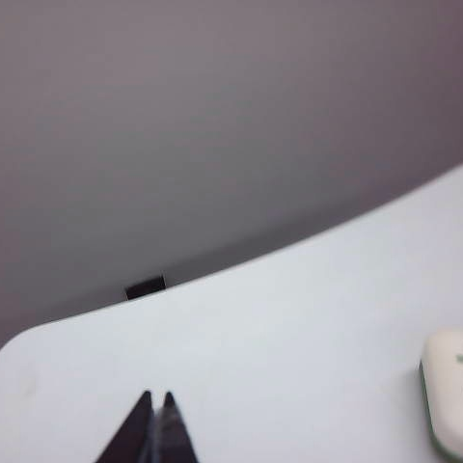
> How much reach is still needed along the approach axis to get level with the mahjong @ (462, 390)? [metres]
Approximately 0.158 metres.
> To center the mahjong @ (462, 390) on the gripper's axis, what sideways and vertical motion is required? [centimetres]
19.7 centimetres right, then 17.2 centimetres down.
